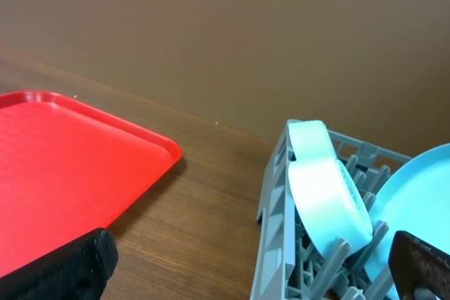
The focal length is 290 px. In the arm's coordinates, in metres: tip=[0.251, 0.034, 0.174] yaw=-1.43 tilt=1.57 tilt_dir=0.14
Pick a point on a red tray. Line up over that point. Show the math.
Red tray: at (65, 163)
Where the gripper would land: below the image
Offset right in the image ≈ -0.199 m
Offset up in the image ≈ 0.254 m
Image right, in the arm's axes = (cos(yaw), sin(yaw)) = (cos(-1.43), sin(-1.43)) = (0.140, -0.990)
Image up, in the arm's axes = (-sin(yaw), cos(yaw)) = (0.990, 0.140)
Move = offset right * image right + offset up * image up = -0.199 * (0.140, -0.990) + 0.254 * (0.990, 0.140) = (0.224, 0.233) m
Goal = tip + move = (0.251, 0.034) + (0.224, 0.233) = (0.475, 0.267) m
Distance to move = sqrt(0.224^2 + 0.233^2) = 0.323 m
Lined up before moving (within 0.02 m)? 0.323 >= 0.02, so no
